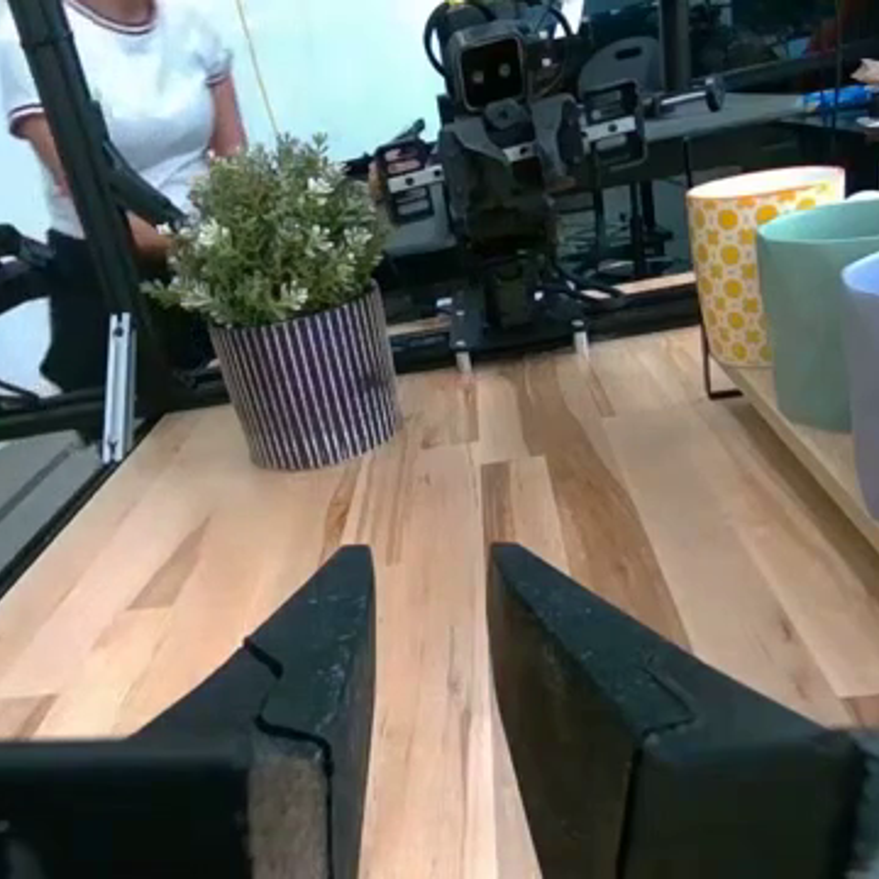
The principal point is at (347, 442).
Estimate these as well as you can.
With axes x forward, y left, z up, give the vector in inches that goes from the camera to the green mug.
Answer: (14.5, -8.1, 2.8)
